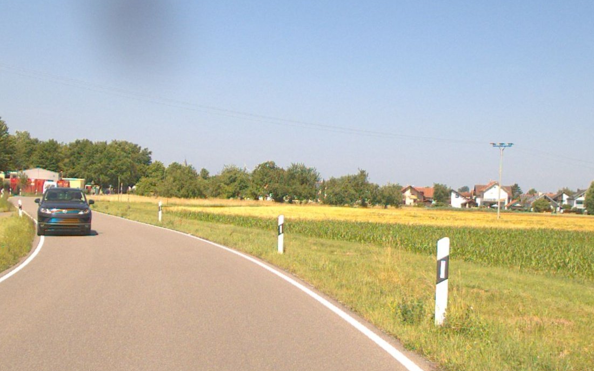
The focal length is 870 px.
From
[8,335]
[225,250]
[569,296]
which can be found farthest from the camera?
[225,250]

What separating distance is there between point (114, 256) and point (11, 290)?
7609 millimetres

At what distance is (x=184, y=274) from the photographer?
56.8ft

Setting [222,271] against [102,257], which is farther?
[102,257]

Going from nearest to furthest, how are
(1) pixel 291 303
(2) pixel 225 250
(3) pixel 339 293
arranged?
(1) pixel 291 303 < (3) pixel 339 293 < (2) pixel 225 250

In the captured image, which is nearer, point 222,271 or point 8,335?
point 8,335

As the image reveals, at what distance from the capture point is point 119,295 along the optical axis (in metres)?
13.6

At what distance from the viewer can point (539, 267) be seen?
29.5m

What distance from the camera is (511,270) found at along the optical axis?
1119 inches

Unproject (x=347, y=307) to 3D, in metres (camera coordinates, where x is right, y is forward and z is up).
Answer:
(0.71, 12.13, -1.61)

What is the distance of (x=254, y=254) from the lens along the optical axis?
2282cm

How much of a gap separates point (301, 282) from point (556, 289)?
9.21m

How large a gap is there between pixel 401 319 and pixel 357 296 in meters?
2.75

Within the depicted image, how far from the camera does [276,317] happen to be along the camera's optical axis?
11.0 meters

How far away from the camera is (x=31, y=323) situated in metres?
10.6

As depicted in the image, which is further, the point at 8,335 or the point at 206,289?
the point at 206,289

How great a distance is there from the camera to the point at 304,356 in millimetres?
8255

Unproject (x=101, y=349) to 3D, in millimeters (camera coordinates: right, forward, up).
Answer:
(-1949, 8704, -1567)

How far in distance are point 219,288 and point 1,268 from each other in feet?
22.1

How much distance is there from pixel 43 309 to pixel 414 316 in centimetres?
513

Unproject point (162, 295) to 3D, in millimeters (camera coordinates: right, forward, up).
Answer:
(-2076, 13474, -1624)

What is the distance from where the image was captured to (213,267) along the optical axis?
1883 centimetres

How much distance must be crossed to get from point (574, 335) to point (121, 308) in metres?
6.12
